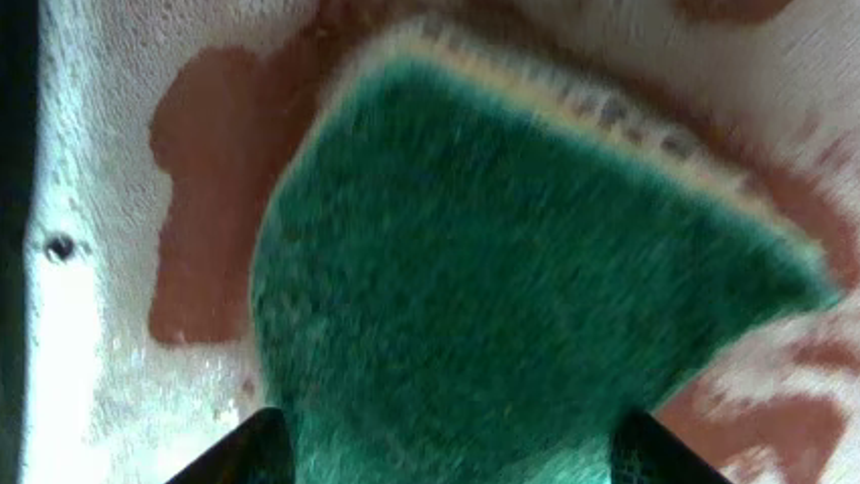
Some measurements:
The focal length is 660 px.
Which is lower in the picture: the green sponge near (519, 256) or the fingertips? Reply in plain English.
The fingertips are lower in the picture.
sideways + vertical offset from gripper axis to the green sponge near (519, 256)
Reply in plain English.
Relative to where the gripper currently aims, the green sponge near (519, 256) lies 1.0 centimeters to the right and 2.8 centimeters up.
